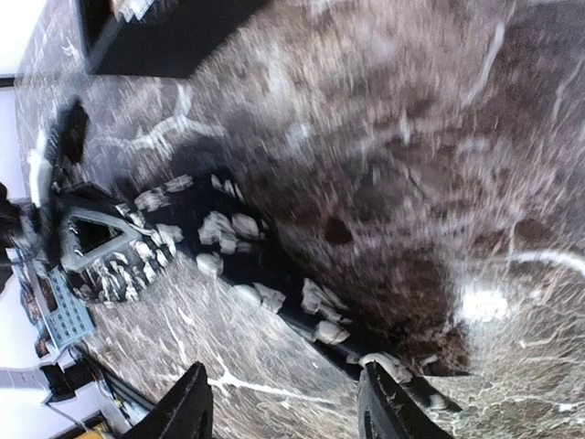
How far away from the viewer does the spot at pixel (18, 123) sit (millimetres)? I'd say 564 mm.
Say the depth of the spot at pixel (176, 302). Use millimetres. Estimated at 267 mm.
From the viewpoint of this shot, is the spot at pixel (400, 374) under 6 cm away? No
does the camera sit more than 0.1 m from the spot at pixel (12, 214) Yes
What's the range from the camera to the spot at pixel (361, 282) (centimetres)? Its depth is about 16.1 cm.
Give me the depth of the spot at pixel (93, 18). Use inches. 5.4 in or so.
